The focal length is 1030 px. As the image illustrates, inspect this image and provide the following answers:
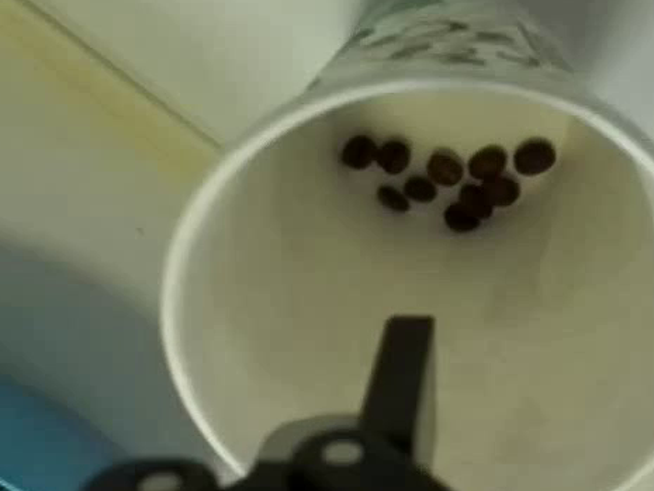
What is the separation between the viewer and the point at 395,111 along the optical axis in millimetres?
259

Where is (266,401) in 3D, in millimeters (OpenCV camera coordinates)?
(-10, 28, 186)

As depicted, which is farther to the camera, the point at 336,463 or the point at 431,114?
the point at 431,114

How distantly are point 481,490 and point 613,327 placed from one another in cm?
4.2

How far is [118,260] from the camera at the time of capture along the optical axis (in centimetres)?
29.1

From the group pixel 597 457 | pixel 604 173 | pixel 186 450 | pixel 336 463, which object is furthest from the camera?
pixel 186 450

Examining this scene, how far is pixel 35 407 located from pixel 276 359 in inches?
5.00

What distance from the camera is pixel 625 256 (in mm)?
202

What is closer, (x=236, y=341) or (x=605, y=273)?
(x=236, y=341)

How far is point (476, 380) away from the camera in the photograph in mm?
214

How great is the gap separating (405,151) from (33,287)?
0.365 feet

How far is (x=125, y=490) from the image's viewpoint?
0.11 metres

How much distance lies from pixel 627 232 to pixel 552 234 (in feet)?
0.14

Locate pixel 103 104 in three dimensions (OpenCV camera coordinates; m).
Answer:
(-0.054, -0.035, 0.270)

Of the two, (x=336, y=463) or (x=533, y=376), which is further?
(x=533, y=376)

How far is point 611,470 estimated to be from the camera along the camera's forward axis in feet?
0.57

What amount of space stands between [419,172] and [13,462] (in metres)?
0.12

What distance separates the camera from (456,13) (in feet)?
0.67

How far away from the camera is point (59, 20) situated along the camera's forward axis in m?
0.26

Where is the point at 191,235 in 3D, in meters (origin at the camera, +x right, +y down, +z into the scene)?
(-0.019, -0.001, 0.151)

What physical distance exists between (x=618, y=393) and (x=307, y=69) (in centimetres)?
11.8

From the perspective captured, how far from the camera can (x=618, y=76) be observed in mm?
250

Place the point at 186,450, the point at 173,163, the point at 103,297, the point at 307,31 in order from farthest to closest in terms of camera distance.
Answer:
the point at 186,450, the point at 103,297, the point at 173,163, the point at 307,31
